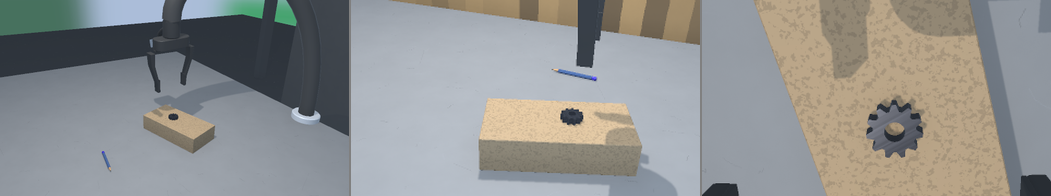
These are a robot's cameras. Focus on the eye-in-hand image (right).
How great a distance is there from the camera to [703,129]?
27.2 centimetres

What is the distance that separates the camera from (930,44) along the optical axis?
20.0 centimetres

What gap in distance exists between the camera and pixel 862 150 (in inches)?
8.61

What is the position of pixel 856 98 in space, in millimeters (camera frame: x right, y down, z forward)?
(-10, 0, 210)

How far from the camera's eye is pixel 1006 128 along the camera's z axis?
0.261 m

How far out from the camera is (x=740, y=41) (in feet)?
0.830

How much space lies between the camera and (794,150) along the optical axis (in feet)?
0.896

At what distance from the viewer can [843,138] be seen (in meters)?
0.217

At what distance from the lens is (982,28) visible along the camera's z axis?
242mm

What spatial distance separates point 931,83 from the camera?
20.6 centimetres
